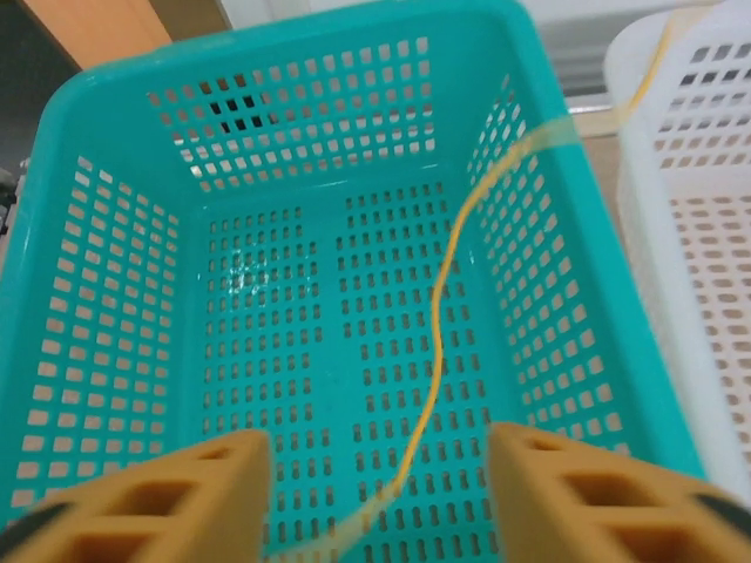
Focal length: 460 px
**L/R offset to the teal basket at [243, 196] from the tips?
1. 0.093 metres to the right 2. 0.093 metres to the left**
2

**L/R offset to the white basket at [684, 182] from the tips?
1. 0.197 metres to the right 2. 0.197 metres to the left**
1

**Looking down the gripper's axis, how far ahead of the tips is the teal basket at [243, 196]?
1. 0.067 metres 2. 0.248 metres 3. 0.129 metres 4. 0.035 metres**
2

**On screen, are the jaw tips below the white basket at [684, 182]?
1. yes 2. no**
1

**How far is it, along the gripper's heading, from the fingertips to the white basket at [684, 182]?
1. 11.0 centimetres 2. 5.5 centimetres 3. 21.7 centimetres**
3

